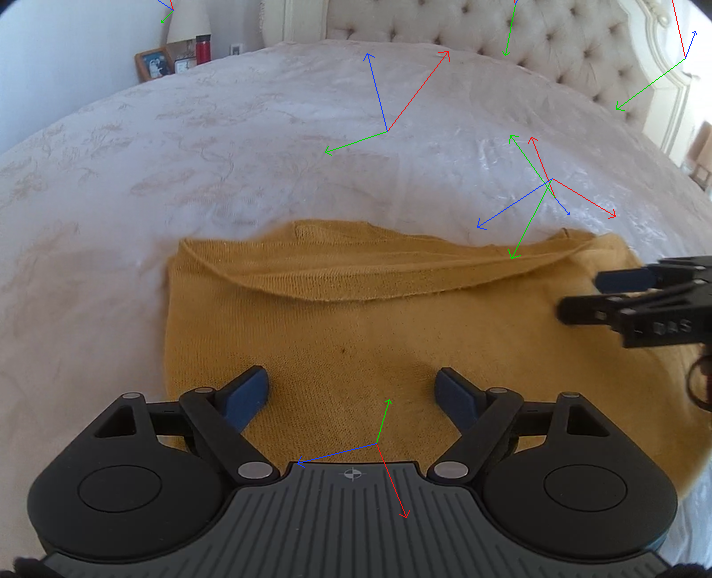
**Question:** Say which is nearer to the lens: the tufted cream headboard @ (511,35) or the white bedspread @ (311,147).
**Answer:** white bedspread

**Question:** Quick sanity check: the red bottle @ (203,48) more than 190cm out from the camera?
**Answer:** nope

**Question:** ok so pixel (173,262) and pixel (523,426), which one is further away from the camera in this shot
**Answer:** pixel (173,262)

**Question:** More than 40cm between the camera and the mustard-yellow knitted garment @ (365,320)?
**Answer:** nope

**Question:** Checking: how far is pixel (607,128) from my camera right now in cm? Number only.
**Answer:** 61.0

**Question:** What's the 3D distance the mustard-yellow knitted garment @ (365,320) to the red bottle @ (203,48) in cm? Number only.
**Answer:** 135.7

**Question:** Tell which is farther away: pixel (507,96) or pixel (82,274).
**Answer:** pixel (507,96)

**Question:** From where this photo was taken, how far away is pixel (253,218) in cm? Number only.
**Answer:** 23.6

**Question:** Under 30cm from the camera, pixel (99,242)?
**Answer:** yep

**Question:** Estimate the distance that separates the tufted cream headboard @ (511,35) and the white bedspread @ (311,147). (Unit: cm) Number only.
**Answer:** 105.5

